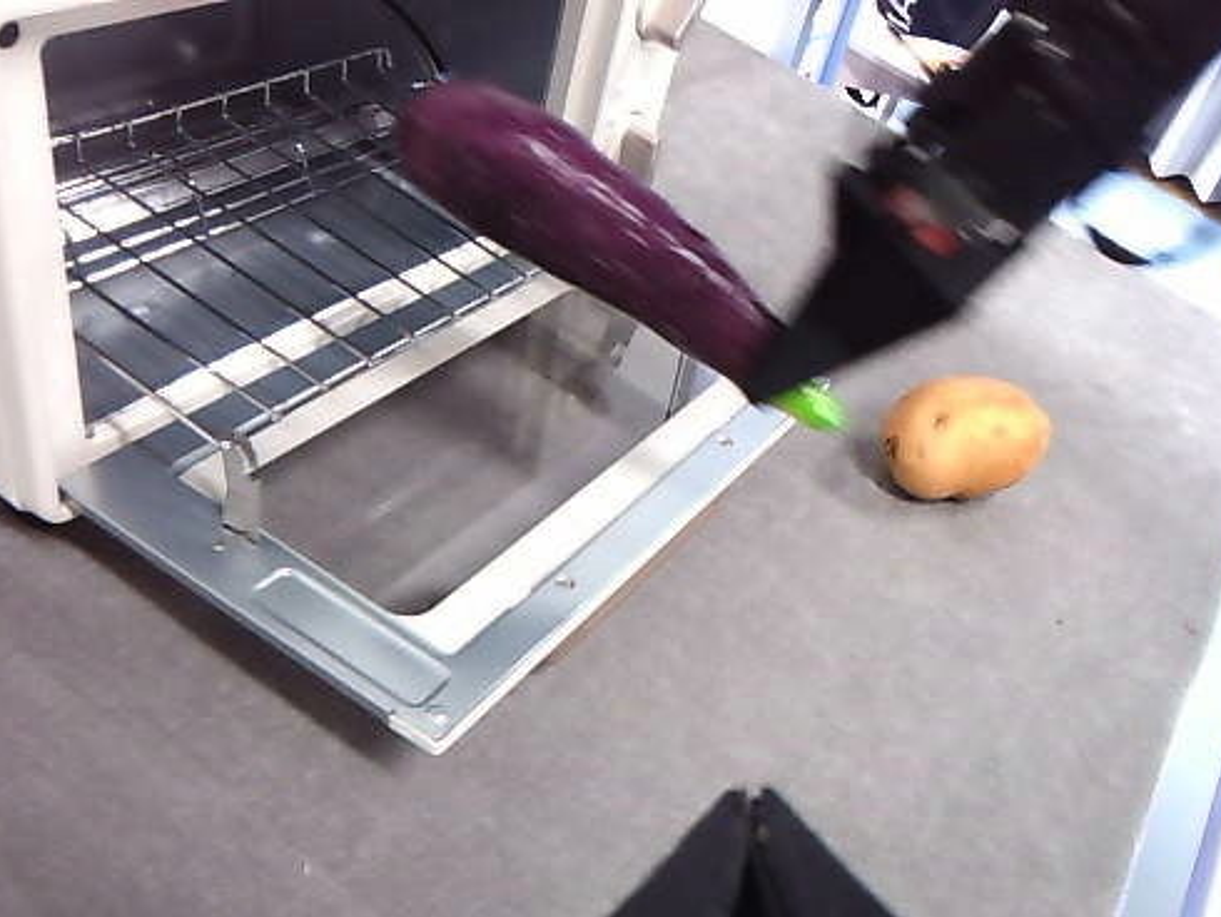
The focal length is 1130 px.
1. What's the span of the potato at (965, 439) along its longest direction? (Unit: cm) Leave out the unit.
8.9
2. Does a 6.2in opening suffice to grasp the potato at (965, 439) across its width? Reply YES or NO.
YES
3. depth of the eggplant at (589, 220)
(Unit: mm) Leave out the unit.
344
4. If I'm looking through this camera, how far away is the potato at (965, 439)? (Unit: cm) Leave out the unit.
56.2
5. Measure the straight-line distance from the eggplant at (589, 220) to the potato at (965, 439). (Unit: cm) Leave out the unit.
27.0
